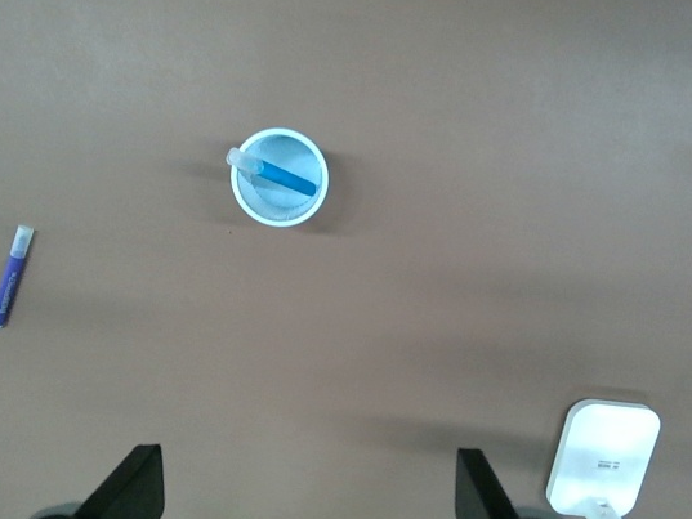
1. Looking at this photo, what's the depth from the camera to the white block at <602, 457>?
62.1 cm
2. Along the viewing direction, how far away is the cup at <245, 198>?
48.6 cm
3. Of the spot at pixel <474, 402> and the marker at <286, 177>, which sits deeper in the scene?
The spot at pixel <474, 402>
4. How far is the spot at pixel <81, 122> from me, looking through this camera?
54.2 cm
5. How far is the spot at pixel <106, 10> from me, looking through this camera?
51.9 cm
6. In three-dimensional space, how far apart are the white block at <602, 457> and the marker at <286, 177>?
52.5 cm
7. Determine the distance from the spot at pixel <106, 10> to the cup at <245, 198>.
24.9 cm
